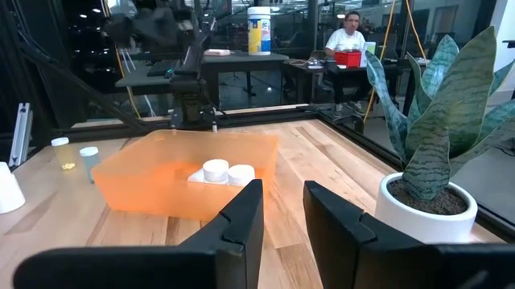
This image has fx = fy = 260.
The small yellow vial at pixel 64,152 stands 6 cm high.
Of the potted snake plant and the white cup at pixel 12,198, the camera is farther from the white cup.
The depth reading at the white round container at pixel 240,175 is 34 cm.
